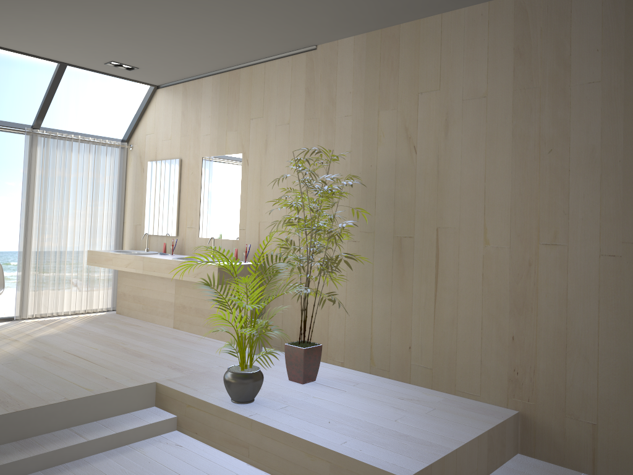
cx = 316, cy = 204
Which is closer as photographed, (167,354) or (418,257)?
(418,257)

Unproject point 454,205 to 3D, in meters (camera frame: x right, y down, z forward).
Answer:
(0.98, 0.01, 3.91)

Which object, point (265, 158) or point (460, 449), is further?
point (265, 158)

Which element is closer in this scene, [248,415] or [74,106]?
[248,415]

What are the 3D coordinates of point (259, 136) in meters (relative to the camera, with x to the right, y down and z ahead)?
(-0.55, -0.66, 5.31)

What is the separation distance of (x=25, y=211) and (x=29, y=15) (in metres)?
2.36

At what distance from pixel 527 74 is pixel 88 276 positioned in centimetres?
531

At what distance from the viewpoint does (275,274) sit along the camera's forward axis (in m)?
3.80

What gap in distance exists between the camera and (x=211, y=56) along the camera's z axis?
5.32 m

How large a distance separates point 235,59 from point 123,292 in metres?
3.14

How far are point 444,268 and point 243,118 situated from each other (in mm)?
2617

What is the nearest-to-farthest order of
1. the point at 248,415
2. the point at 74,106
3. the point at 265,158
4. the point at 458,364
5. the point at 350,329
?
1. the point at 248,415
2. the point at 458,364
3. the point at 350,329
4. the point at 265,158
5. the point at 74,106

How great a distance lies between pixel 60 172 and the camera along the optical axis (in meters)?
6.21

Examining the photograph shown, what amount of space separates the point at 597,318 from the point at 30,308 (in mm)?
5553

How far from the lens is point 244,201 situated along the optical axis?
213 inches

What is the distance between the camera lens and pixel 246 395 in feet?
11.3

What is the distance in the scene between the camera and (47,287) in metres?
6.11

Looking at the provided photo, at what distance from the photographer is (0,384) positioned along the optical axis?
3.70 metres

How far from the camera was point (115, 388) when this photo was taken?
3.69 metres

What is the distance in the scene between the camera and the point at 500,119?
372cm

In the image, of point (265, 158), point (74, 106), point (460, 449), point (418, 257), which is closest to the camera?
point (460, 449)

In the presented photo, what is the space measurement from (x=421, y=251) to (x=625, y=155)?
4.86 ft

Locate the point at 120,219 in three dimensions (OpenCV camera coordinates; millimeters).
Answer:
(-2430, 188, 6774)
